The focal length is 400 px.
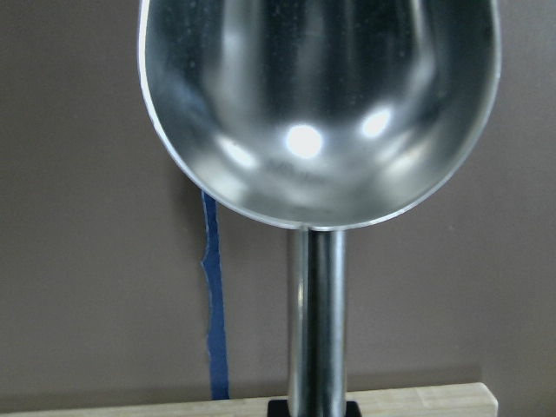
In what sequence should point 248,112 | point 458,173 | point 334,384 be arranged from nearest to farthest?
point 334,384, point 248,112, point 458,173

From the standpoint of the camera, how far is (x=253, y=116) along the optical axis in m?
0.139

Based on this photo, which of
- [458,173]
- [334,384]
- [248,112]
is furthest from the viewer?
[458,173]

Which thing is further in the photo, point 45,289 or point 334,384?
point 45,289

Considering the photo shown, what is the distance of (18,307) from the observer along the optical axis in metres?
0.203

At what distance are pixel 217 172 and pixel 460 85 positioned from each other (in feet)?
0.271

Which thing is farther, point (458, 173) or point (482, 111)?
point (458, 173)

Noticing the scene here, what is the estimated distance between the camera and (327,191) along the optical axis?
131 millimetres

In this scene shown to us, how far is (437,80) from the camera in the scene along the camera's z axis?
0.439 ft

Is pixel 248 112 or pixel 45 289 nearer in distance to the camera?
pixel 248 112

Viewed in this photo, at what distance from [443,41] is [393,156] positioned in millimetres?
41

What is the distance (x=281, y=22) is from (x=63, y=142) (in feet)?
0.372

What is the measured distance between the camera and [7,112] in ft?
0.585

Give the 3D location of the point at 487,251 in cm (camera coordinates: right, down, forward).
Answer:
(10.9, 2.3, 21.0)

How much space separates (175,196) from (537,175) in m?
0.179

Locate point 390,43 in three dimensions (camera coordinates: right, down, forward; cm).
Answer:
(3.9, -5.7, 13.9)

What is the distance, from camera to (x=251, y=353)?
0.714ft

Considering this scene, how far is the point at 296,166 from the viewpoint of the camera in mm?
137

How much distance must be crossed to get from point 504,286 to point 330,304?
149mm

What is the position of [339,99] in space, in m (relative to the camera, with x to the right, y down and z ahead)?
(0.021, -0.038, 0.143)

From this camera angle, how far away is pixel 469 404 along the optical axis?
0.216 metres

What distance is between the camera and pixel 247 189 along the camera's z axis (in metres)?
0.126

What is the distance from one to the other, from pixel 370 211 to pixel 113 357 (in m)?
0.168
